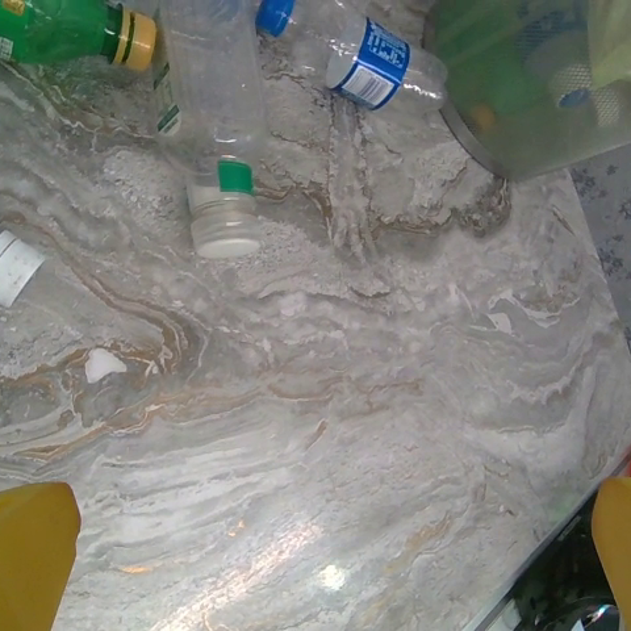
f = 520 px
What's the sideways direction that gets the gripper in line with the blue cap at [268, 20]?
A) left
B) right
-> A)
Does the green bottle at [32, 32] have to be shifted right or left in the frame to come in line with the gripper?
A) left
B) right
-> B)
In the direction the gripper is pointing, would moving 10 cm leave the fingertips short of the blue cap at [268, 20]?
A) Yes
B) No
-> A)
